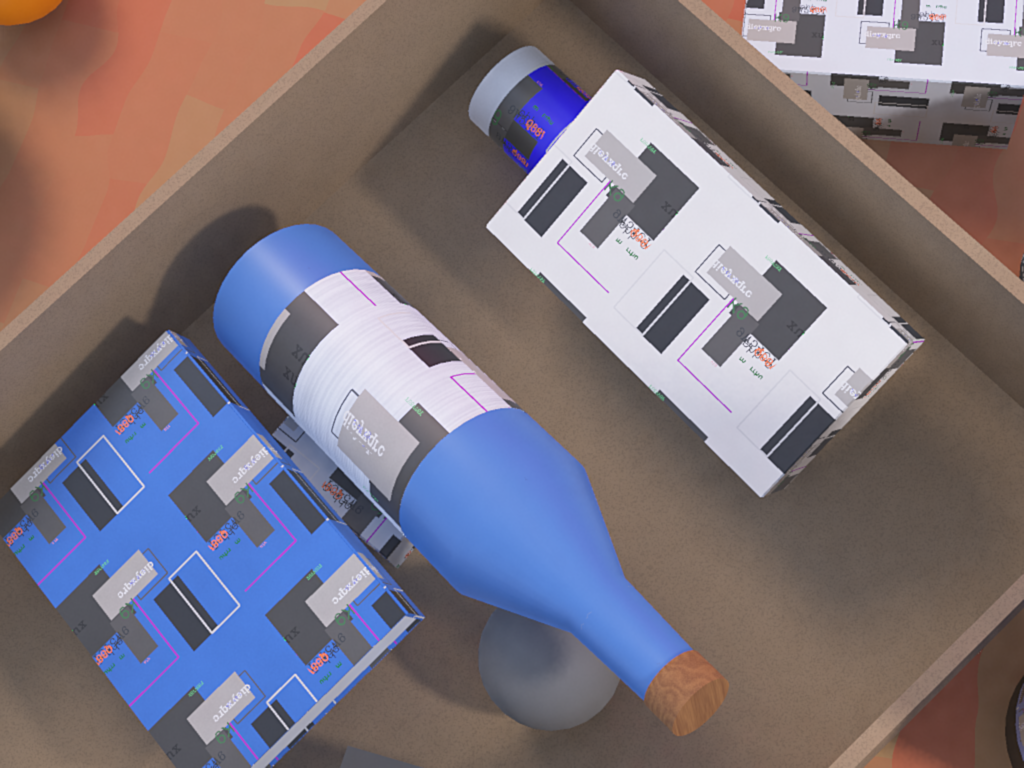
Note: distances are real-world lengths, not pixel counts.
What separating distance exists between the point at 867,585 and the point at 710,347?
14.1 cm

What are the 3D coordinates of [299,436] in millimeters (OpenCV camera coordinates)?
(-104, 26, 905)

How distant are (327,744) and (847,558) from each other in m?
0.264

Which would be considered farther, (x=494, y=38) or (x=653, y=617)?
(x=494, y=38)

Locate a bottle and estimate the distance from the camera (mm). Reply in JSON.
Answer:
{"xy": [449, 458], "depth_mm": 779}

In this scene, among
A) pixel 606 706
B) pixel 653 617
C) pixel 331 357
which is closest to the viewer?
pixel 653 617

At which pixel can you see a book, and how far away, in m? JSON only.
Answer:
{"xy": [202, 565], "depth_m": 0.847}

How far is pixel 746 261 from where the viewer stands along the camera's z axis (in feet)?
2.735

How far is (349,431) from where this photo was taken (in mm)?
811

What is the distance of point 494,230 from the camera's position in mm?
879

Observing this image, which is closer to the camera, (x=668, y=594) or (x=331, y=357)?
(x=331, y=357)

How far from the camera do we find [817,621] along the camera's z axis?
2.876 ft

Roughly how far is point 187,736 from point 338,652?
8.1cm

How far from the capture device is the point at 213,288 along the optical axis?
3.116 ft

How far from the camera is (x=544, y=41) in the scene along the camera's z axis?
3.210 feet

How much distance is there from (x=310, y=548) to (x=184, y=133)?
0.278 metres

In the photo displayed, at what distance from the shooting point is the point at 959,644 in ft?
2.463

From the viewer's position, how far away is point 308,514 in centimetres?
83.6

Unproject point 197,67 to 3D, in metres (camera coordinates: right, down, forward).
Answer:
(-0.170, -0.171, 1.005)
